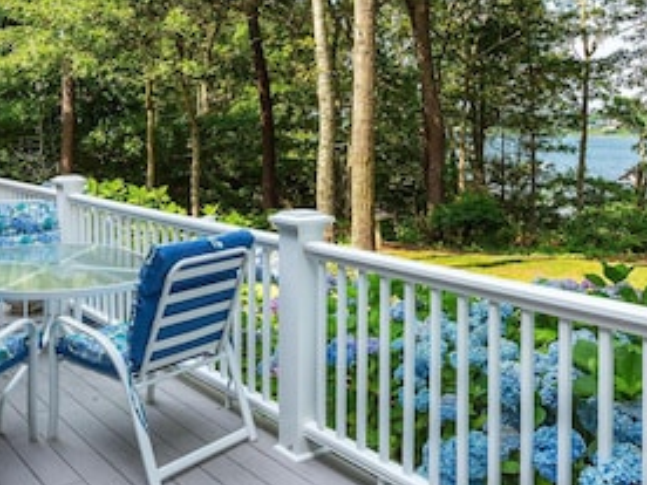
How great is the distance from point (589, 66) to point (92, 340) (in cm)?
1725

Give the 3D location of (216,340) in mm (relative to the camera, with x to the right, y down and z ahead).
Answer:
(-494, 437, 3345)

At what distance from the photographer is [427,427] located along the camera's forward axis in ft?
9.50

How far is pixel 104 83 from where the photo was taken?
48.8 feet

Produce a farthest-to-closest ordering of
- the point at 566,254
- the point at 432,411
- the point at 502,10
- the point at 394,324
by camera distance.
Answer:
the point at 502,10, the point at 566,254, the point at 394,324, the point at 432,411

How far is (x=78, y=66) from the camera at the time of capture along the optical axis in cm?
1107

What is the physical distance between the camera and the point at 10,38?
12043mm

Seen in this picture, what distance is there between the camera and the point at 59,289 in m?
3.07

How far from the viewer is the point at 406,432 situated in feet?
9.13

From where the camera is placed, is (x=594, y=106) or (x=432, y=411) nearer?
(x=432, y=411)

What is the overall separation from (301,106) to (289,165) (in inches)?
73.4

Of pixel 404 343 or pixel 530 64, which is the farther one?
pixel 530 64

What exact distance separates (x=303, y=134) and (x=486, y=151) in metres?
5.18

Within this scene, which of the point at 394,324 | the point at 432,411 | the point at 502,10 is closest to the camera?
the point at 432,411

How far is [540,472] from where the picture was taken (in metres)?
2.40

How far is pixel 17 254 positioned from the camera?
3894 millimetres

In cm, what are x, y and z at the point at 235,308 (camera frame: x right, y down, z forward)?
(-41, 29, 337)

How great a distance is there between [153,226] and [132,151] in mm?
12269

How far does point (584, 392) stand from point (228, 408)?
1938 millimetres

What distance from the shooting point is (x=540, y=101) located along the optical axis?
716 inches

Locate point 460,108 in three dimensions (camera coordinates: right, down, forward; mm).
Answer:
(3262, -3286, 17937)

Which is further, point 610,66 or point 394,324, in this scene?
point 610,66

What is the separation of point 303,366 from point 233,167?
14.4 meters
